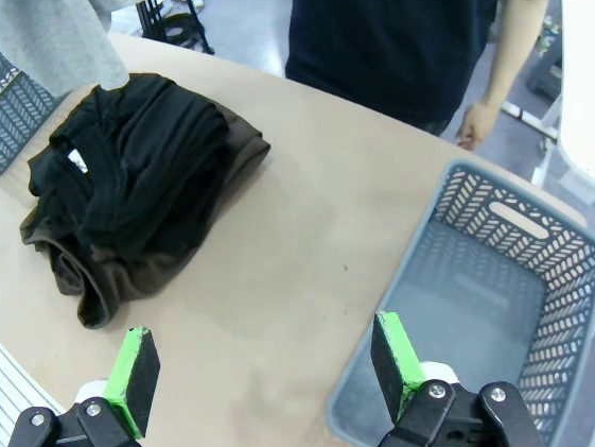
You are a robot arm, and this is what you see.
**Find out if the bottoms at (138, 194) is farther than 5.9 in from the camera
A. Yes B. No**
A

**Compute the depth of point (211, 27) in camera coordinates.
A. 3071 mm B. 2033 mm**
B

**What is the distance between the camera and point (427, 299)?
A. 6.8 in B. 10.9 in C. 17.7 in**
C

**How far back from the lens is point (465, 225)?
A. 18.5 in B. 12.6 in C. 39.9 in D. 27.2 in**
A

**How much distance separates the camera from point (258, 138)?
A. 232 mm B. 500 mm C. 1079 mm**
B

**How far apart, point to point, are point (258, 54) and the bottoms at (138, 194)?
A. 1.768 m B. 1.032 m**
A

